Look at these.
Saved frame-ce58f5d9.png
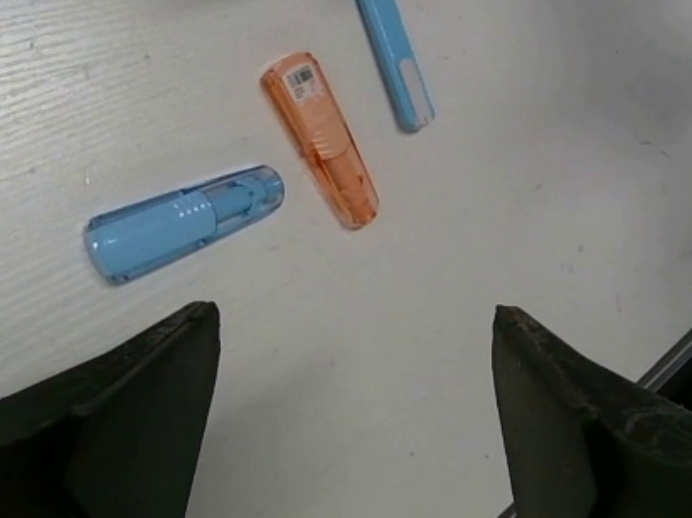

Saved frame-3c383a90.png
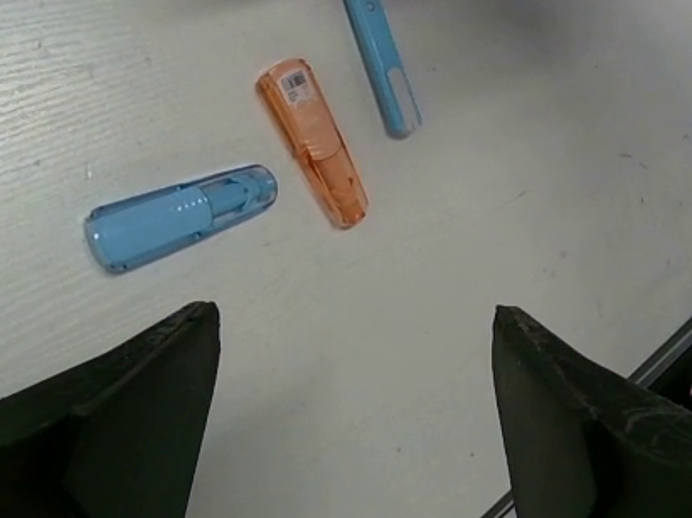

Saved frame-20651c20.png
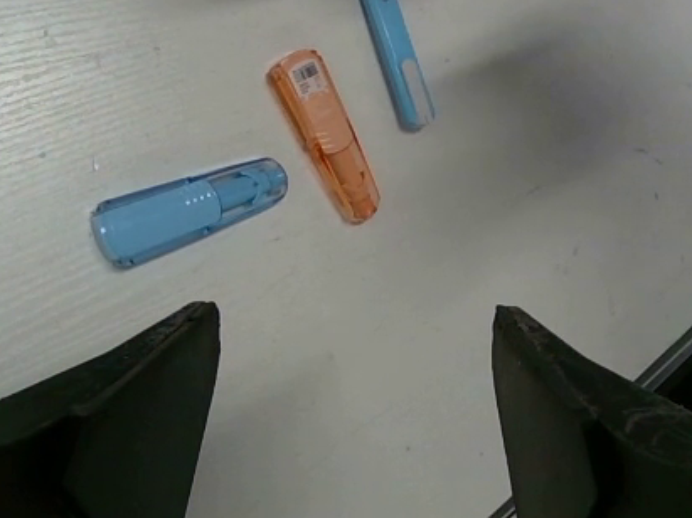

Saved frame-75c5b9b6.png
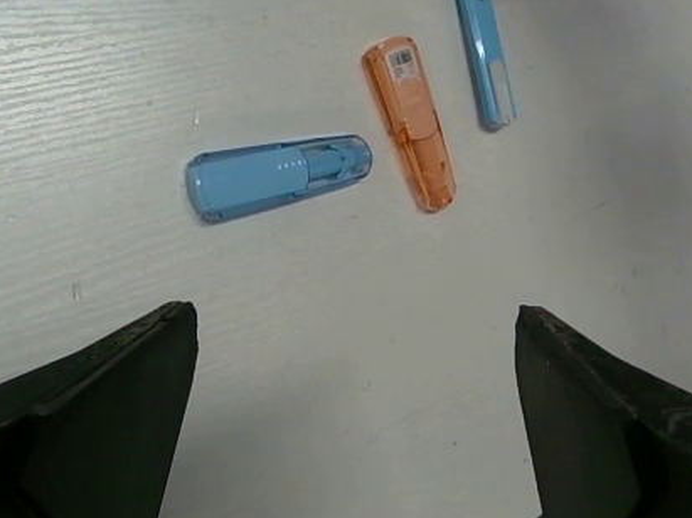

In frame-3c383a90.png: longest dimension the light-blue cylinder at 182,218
Looks like 3.4 inches.
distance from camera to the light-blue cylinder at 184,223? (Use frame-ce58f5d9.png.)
Roughly 10.4 inches.
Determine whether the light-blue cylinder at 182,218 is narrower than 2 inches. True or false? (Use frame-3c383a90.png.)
True
